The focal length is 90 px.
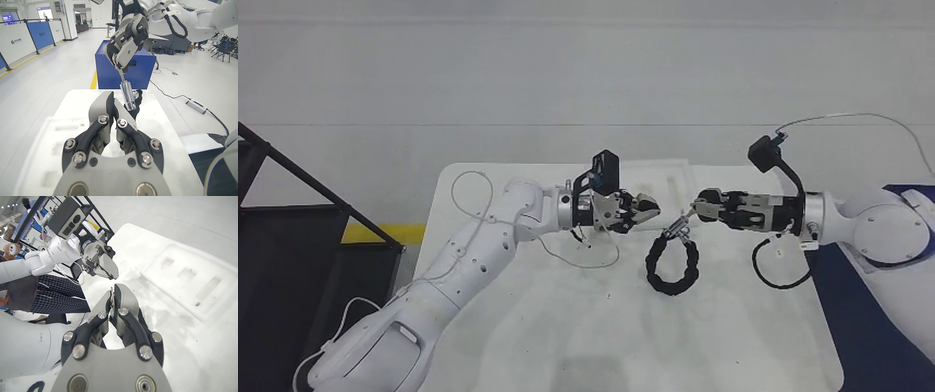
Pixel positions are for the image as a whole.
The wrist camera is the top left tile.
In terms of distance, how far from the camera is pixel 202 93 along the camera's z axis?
1724mm

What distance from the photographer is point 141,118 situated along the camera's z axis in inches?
18.10

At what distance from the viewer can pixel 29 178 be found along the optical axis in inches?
9.10

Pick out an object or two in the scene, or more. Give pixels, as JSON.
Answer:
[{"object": "key", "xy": [121, 75]}, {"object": "silver lock", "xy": [128, 97]}]

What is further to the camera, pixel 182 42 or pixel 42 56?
pixel 182 42

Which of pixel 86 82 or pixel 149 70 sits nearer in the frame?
pixel 149 70

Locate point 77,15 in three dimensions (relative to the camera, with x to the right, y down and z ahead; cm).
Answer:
(-241.8, -564.8, 559.1)

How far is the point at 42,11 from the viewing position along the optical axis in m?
4.064

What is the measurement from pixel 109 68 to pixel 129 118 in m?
0.578

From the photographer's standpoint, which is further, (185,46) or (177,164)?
(185,46)

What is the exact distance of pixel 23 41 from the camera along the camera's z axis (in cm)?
258.8

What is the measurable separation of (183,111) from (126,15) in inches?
63.85

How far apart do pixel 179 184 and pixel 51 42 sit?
18.698 ft

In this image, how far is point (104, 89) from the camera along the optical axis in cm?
64.3

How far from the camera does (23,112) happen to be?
1.211 meters

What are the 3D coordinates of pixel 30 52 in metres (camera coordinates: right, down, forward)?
(-2.969, -1.689, 2.926)

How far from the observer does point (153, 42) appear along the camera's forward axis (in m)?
2.014

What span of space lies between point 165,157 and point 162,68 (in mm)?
2826
